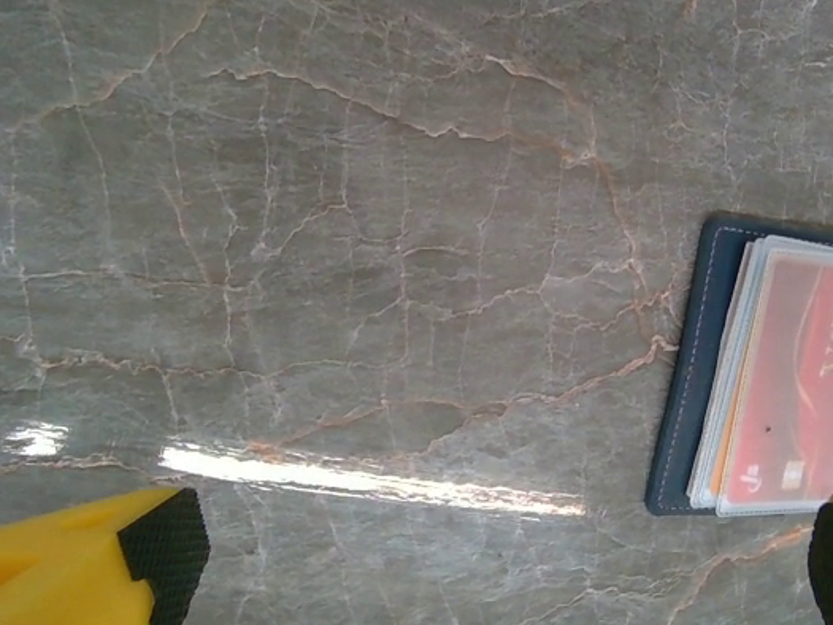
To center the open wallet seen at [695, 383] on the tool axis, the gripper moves 0.062 m right and 0.046 m down.
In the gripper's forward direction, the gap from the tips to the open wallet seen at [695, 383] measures 0.104 m.
